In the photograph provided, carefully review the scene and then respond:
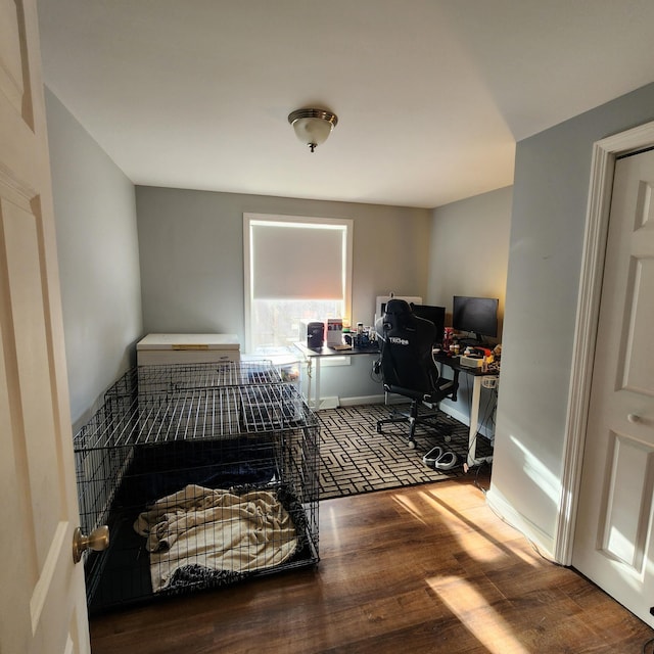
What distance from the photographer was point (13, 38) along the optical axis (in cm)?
57

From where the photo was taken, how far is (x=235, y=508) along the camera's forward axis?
6.85 feet

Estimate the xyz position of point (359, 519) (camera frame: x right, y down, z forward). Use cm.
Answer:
(20, 120, 222)

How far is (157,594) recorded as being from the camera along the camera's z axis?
1.64 metres

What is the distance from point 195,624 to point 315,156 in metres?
2.67

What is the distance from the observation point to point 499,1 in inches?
42.3

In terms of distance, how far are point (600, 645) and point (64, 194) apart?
3131 mm

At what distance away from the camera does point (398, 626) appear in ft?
5.01

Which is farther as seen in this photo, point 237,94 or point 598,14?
point 237,94

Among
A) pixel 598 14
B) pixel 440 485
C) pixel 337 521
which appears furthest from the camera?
pixel 440 485

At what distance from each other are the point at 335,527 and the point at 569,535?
1252mm

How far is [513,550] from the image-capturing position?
1.99 m

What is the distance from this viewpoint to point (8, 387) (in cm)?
48

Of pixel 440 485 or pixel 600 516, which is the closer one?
pixel 600 516

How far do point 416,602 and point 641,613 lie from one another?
977mm

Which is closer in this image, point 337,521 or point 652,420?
point 652,420

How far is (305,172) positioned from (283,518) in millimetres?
2461

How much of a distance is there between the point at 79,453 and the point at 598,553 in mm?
2577

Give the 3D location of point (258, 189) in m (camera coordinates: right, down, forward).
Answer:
(-0.66, -1.31, 3.39)

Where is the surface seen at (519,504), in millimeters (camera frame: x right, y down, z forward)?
(1165, 1072, 2150)

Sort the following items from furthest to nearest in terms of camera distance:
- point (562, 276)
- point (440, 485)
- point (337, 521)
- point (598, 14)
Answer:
1. point (440, 485)
2. point (337, 521)
3. point (562, 276)
4. point (598, 14)

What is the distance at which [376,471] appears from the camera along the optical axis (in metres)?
2.76

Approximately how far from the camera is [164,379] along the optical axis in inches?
118
